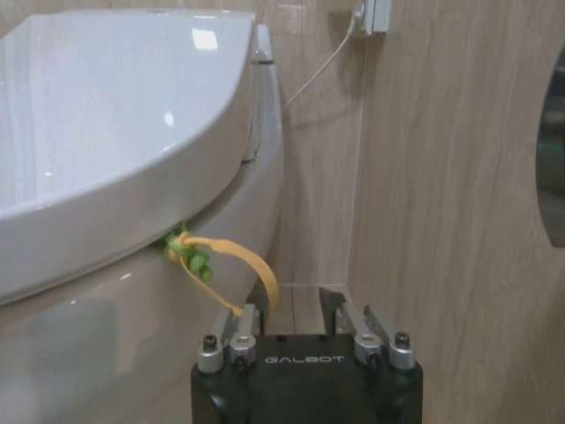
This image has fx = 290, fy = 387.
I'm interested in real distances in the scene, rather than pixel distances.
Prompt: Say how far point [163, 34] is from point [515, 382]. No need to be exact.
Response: 56 centimetres

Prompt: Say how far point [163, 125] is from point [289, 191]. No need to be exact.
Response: 62 centimetres

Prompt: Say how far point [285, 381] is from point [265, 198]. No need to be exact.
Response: 35 centimetres

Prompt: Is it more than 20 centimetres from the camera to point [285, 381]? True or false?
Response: False

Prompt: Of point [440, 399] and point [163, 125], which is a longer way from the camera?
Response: Point [440, 399]

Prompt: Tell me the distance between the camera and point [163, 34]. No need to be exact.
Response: 43 centimetres

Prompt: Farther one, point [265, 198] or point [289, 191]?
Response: Point [289, 191]

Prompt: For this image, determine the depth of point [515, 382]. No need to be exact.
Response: 30 centimetres

